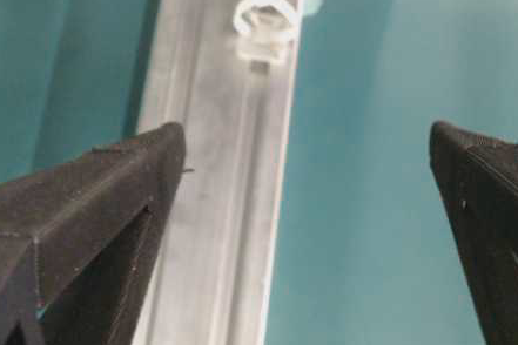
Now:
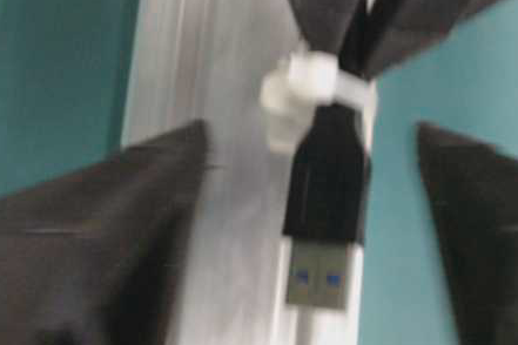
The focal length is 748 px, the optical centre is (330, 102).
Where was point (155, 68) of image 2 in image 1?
[173, 10]
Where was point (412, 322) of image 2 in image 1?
[318, 177]
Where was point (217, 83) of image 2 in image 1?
[208, 21]
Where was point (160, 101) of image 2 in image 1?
[175, 28]
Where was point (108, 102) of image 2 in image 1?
[137, 39]
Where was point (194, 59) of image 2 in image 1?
[195, 6]
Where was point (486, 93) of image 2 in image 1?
[368, 48]
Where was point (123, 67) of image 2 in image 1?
[147, 19]
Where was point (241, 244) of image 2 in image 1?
[218, 110]
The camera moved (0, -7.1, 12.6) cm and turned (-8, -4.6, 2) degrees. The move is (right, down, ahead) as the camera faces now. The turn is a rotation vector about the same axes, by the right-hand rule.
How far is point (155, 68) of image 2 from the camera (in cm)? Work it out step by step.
In image 1: (173, 10)
Lens distortion: small
Corrected for the turn = (173, 10) rotated by (8, 4.6, -2) degrees = (227, -92)
Disparity in y = -92 − 68 = -160 px
Pixels from centre = -92 − 102 = -194 px
Depth = (focal length × move down − pixels from centre × move ahead) ÷ disparity = (748 × (-7.1) − (-194) × 12.6) ÷ (-160) = (-5310.8 − (-2444.4)) ÷ (-160) = -2866.4 ÷ (-160) = 17.9 cm
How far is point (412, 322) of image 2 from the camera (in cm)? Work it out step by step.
In image 1: (318, 177)
Lens distortion: small
Corrected for the turn = (318, 177) rotated by (8, 4.6, -2) degrees = (379, 72)
Disparity in y = 72 − 322 = -250 px
Pixels from centre = 72 − 102 = -30 px
Depth = (focal length × move down − pixels from centre × move ahead) ÷ disparity = (748 × (-7.1) − (-30) × 12.6) ÷ (-250) = (-5310.8 − (-378)) ÷ (-250) = -4932.8 ÷ (-250) = 19.7 cm
